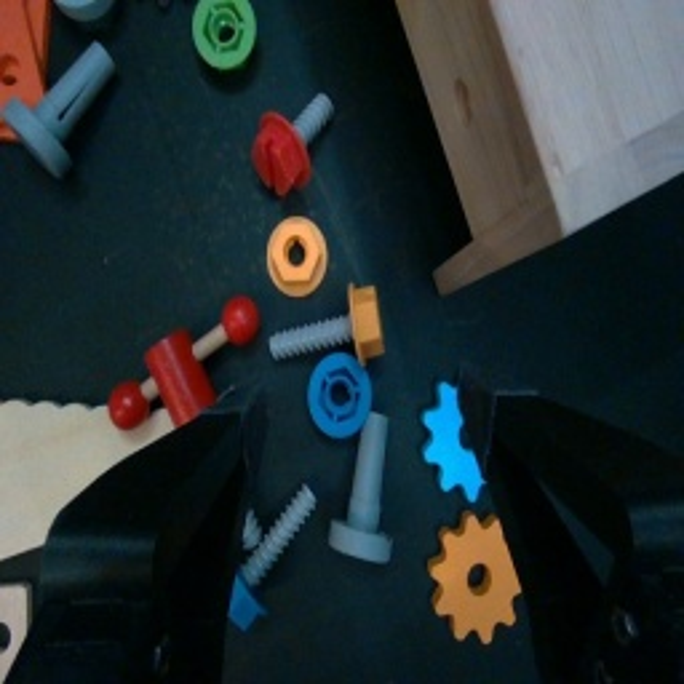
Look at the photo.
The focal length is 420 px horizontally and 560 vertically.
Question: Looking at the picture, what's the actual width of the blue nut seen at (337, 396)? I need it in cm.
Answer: 3.5 cm.

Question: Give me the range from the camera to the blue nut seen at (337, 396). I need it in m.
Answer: 0.234 m.

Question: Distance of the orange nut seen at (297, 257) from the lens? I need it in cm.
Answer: 24.1 cm.

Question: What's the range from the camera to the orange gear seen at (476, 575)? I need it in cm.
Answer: 24.0 cm.

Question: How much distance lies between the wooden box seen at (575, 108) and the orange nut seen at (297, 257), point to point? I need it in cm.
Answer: 15.6 cm.

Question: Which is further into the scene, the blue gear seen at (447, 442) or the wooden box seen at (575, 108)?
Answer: The blue gear.

